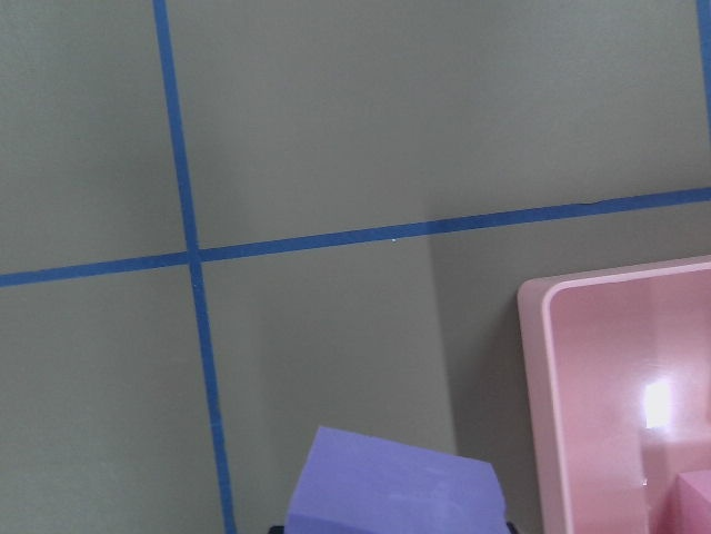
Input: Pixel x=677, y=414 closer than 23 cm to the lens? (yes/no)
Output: No
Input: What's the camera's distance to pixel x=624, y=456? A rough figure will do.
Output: About 40 cm.
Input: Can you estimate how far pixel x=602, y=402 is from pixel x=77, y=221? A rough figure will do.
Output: Close to 44 cm.
